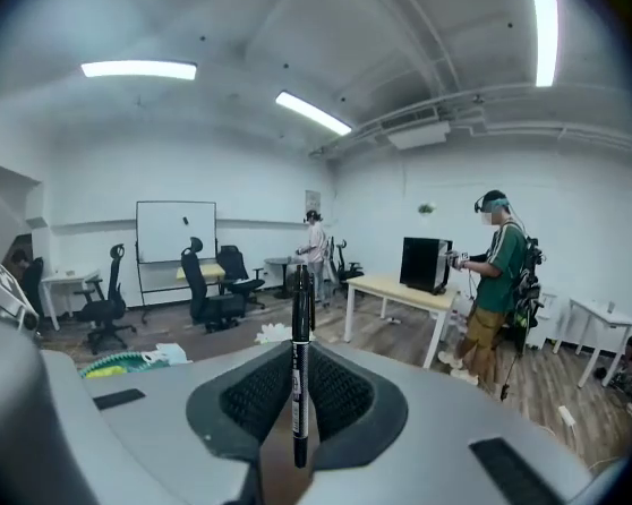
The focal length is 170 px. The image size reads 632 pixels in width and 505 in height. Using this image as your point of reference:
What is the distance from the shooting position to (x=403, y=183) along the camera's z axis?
3.042 meters

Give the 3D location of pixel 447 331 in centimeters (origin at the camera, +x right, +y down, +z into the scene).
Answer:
(192.1, 110.4, 201.5)

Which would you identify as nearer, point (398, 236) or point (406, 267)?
point (406, 267)

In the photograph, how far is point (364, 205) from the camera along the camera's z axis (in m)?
3.764

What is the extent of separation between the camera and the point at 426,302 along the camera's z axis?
1222mm

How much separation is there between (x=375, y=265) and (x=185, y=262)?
3378 mm

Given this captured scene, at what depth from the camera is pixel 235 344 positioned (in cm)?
63.1

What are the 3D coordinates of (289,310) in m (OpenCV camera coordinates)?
(-0.435, 0.969, 2.715)

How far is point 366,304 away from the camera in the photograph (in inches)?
121.67

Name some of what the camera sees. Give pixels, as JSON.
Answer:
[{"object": "pouch", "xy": [124, 365]}, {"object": "pen", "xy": [301, 349]}]

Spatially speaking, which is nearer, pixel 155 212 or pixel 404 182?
pixel 155 212

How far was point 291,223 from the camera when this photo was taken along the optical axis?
12.244ft

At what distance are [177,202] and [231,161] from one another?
1.239 meters

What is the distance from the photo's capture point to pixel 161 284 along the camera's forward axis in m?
2.156

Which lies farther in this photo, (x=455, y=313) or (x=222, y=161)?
(x=222, y=161)

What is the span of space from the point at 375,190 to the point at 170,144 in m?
3.981

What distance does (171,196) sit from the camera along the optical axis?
7.159 ft

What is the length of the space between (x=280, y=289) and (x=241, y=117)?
352.4 centimetres
